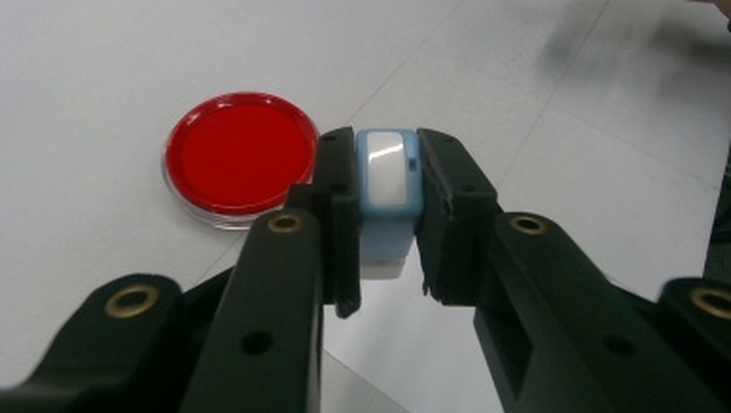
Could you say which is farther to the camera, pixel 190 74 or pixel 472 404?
pixel 190 74

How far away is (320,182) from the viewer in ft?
0.296

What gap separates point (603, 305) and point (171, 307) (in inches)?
2.49

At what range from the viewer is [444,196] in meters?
0.088

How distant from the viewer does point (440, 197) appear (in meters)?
0.089

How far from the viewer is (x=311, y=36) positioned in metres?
0.274

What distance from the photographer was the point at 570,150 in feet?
0.806

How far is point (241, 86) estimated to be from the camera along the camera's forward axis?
24.5 cm

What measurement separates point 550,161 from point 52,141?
0.902ft

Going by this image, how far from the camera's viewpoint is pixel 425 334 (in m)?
0.182

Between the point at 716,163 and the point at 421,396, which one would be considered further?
the point at 716,163

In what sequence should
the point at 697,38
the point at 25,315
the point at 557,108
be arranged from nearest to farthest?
1. the point at 25,315
2. the point at 557,108
3. the point at 697,38

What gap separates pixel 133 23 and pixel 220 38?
0.192 ft

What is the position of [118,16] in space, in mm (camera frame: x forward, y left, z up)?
(265, 164, 126)

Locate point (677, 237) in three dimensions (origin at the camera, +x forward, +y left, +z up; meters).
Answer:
(0.222, -0.166, -0.017)

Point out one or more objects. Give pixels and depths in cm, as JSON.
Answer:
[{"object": "pale blue block", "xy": [387, 179], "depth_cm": 10.2}, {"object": "red dish", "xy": [239, 154], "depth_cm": 20.5}]

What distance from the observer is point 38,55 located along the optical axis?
0.241 m

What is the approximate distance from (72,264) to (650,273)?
27.7 centimetres
